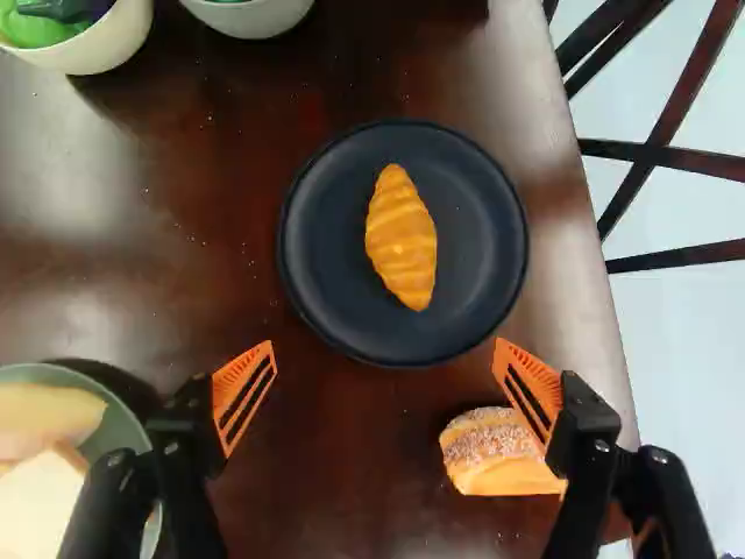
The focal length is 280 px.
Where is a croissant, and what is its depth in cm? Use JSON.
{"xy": [402, 239], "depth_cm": 25.1}
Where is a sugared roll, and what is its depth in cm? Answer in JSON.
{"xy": [495, 448], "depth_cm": 23.8}
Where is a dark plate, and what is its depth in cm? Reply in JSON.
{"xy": [320, 250], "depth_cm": 28.9}
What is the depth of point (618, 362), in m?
0.307
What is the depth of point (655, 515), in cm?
8.3
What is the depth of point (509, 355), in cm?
16.0
